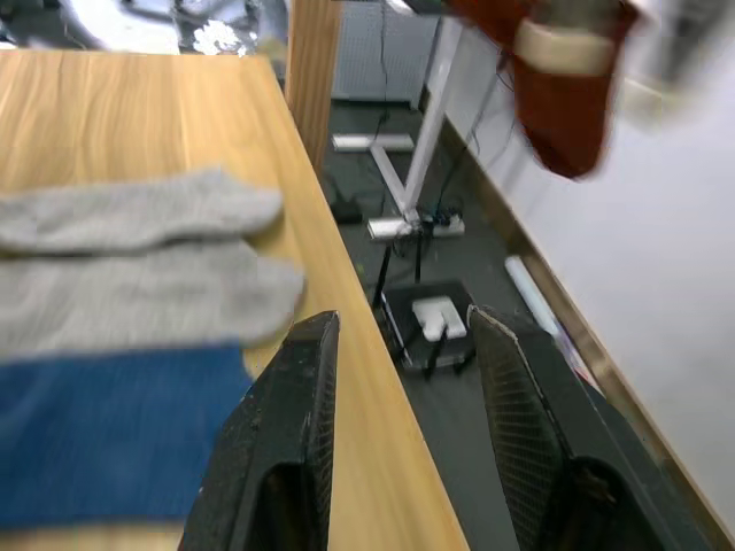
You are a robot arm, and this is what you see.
What distance is pixel (44, 290) from the camera at, in cm? Answer in JSON.
Answer: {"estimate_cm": 24.2}
Please determine how far apart pixel (160, 350) and pixel (528, 203) are. (Unit: cm) Answer in JSON.
Answer: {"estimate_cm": 115.3}
camera distance: pixel (447, 300) less than pixel (132, 463)? Answer in JSON.
Answer: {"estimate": false}
Need depth of pixel (85, 302) from the camera. (Unit: cm) Answer in JSON.
Answer: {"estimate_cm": 24.6}
In this picture, how far from the camera is pixel (380, 431), in cm? Answer in JSON.
Answer: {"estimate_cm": 23.3}
Pixel (528, 203) farther than pixel (160, 350) by, in cm? Answer in JSON.
Answer: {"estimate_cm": 98.6}
